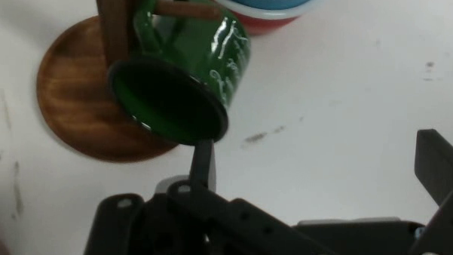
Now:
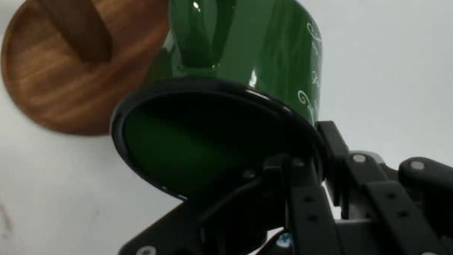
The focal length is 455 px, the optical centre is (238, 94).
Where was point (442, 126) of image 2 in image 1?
[413, 212]
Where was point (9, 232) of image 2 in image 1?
[17, 214]
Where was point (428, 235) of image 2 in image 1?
on the gripper
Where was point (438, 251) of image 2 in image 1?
on the gripper
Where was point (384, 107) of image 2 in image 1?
[368, 184]
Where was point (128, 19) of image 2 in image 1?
hidden
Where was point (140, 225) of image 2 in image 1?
hidden
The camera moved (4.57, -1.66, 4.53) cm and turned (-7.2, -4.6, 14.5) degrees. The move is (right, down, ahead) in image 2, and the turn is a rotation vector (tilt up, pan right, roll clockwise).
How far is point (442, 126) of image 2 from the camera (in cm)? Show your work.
Match in image 1: (413, 212)
Lens distortion: small
With the camera's turn undone = (413, 212) rotated by (7.2, 4.6, -14.5) degrees = (470, 104)
Shift in x = 470 - 442 = 28 px
Pixels from centre = 470 - 238 = 232 px
Depth = (focal length * move right - pixels from centre * move ahead) / shift = (455 * 4.57 - 232 * 4.53) / 28 = (2079.35 - 1050.96) / 28 = 1028.39 / 28 = 36.7 cm
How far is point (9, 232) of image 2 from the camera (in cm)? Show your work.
Match in image 1: (17, 214)
Lens distortion: small
With the camera's turn undone = (17, 214) rotated by (7.2, 4.6, -14.5) degrees = (93, 196)
Shift in x = 93 - 9 = 84 px
Pixels from centre = 93 - 238 = -145 px
Depth = (focal length * move right - pixels from centre * move ahead) / shift = (455 * 4.57 - (-145) * 4.53) / 84 = (2079.35 - (-656.85)) / 84 = 2736.2 / 84 = 32.6 cm
